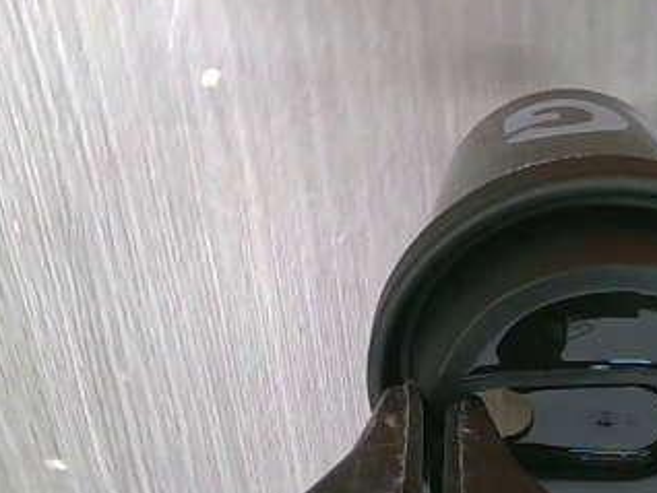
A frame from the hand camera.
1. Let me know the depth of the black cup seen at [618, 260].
about 5 in
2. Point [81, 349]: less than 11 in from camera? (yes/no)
no
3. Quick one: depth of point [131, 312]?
about 14 in
